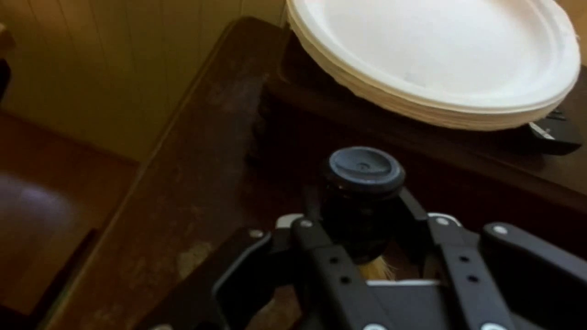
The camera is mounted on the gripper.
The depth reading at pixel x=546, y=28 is 11.2 inches.
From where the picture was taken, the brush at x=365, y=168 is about 5.7 inches away.
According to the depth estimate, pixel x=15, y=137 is 46.5 inches from the camera.
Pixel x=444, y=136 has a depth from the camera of 10.4 inches.
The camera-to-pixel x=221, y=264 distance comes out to 4.0 inches.
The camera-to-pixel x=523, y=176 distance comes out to 10.4 inches.
